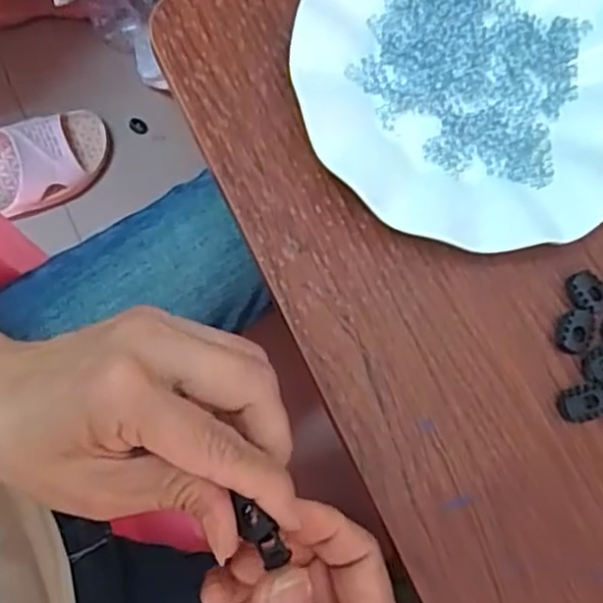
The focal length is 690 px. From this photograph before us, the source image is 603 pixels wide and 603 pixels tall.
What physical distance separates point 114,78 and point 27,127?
0.441 ft

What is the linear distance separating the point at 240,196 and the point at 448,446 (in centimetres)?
16.2

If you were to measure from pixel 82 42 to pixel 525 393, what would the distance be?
0.74 metres

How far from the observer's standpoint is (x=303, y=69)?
34.3 cm

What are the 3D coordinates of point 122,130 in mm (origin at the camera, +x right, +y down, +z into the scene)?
(-228, -217, 867)

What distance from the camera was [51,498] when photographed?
24.0cm

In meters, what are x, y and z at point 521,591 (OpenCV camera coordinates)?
(0.102, 0.135, 0.329)

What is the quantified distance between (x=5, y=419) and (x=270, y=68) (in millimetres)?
227

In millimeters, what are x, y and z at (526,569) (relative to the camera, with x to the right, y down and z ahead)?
(105, 126, 332)

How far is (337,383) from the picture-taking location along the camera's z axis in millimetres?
348

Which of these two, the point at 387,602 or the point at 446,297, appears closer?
the point at 387,602

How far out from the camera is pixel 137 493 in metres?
0.24

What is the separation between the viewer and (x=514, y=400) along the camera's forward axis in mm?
352

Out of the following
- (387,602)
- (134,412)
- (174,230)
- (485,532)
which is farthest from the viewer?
(174,230)

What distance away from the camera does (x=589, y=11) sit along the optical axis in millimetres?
372

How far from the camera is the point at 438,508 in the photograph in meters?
0.34

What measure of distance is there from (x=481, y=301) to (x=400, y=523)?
11.8 centimetres

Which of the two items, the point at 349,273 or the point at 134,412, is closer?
the point at 134,412

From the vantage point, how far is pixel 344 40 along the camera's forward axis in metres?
0.36

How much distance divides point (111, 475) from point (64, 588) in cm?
18.2

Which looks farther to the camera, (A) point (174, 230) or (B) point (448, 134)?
(A) point (174, 230)

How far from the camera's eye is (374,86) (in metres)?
0.36

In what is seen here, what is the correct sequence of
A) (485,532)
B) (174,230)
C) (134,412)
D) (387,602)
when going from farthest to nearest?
1. (174,230)
2. (485,532)
3. (387,602)
4. (134,412)
